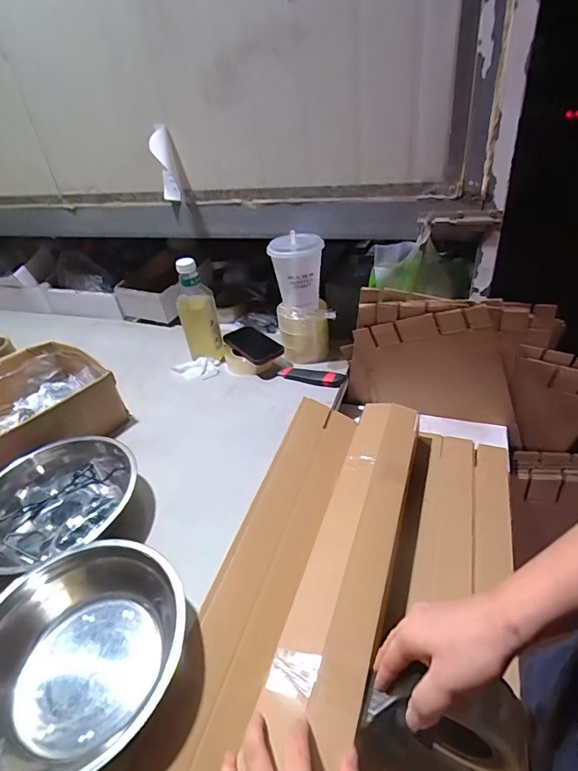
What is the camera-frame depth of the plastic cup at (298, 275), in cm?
90.2
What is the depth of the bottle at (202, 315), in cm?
97.6
